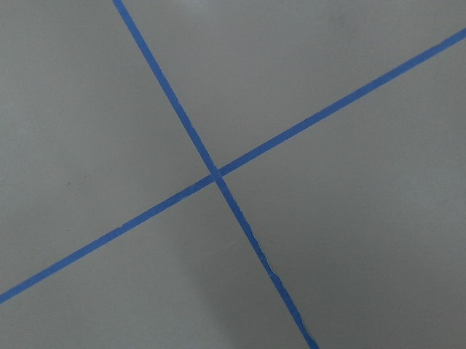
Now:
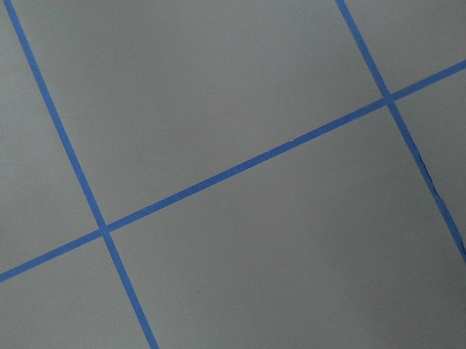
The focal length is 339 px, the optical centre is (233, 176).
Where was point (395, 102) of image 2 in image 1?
[223, 177]
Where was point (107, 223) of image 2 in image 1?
out of view
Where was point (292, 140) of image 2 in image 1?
[120, 226]
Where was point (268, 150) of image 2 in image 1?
[97, 238]
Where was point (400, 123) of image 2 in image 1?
[229, 199]
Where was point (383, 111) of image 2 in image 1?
[213, 187]
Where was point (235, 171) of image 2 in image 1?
[66, 262]
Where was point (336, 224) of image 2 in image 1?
[171, 309]
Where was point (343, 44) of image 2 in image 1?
[165, 120]
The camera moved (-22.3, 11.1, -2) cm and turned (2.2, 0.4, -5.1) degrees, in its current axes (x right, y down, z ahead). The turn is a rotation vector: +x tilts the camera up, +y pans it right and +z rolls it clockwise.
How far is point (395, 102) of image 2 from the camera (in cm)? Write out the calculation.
Match in image 1: (223, 177)
Lens distortion: small
With the camera's turn undone = (223, 177) rotated by (-2.2, -0.4, 5.1) degrees = (220, 189)
Shift in x = 220 - 395 = -175 px
Pixels from centre = 220 - 233 = -13 px
Depth = (focal length * move right - pixels from centre * move ahead) / shift = (339 * (-22.3) - (-13) * (-2)) / (-175) = (-7559.7 - 26) / (-175) = -7585.7 / (-175) = 43.3 cm
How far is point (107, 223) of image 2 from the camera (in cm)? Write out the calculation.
Match in image 1: out of view, so can't triangulate
Depth by eye ≈ 43.9 cm
